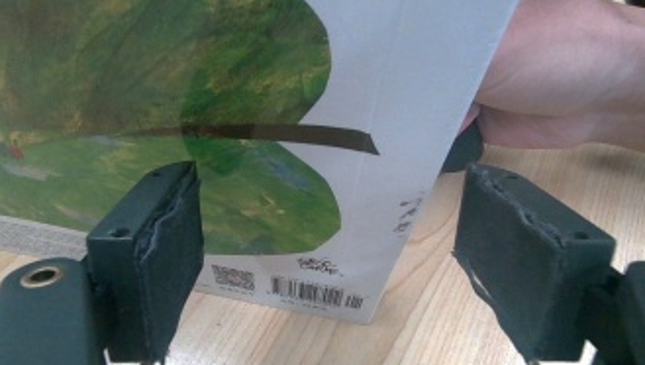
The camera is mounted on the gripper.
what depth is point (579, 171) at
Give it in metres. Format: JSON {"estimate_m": 0.212}
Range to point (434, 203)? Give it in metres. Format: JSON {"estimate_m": 0.194}
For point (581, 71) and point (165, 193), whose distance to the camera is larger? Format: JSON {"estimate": "point (581, 71)"}
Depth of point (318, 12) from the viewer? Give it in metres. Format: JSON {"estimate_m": 0.074}
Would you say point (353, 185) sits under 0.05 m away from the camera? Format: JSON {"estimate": false}
